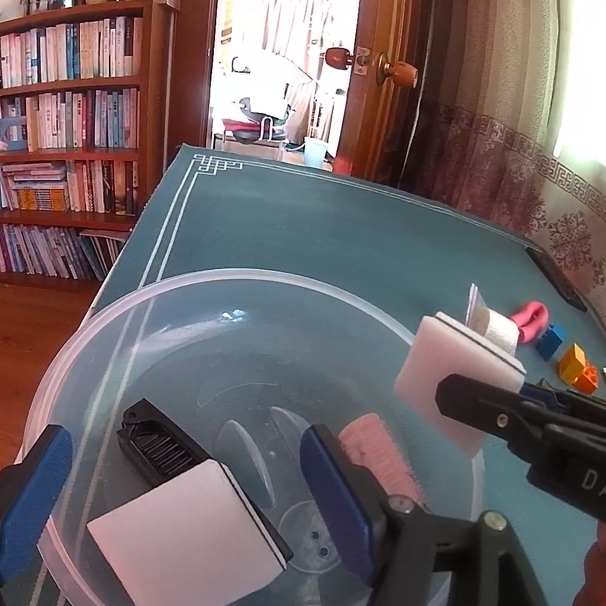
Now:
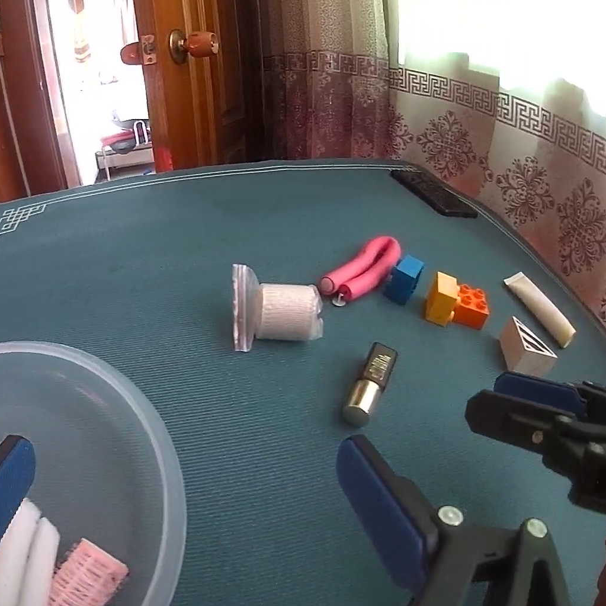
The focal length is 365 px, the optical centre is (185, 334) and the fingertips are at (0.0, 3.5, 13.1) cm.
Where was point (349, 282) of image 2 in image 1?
[522, 328]
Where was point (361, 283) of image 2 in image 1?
[527, 332]
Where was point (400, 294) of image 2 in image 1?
[546, 351]
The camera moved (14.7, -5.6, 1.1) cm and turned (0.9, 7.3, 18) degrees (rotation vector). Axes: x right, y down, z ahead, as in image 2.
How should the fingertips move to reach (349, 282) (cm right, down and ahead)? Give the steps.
Same point in image 1: (522, 328)
Lens distortion: too large to triangulate
Estimated depth ≈ 27.0 cm
Right of the camera ≈ 13.1 cm
Down from the camera ≈ -4.1 cm
Offset = (right, down, depth) - fingertips = (13.1, -4.1, 27.0) - (0.0, 3.5, 13.1) = (13.1, -7.6, 13.9) cm
Would the fingertips close on that exact spot? no
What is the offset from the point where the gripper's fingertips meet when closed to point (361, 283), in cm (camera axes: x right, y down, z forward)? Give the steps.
Same point in image 1: (527, 332)
Lens distortion: too large to triangulate
Estimated depth ≈ 27.2 cm
Right of the camera ≈ 14.3 cm
Down from the camera ≈ -4.1 cm
Offset = (right, down, depth) - fingertips = (14.3, -4.1, 27.2) - (0.0, 3.5, 13.1) = (14.3, -7.6, 14.1) cm
Would the fingertips close on that exact spot? no
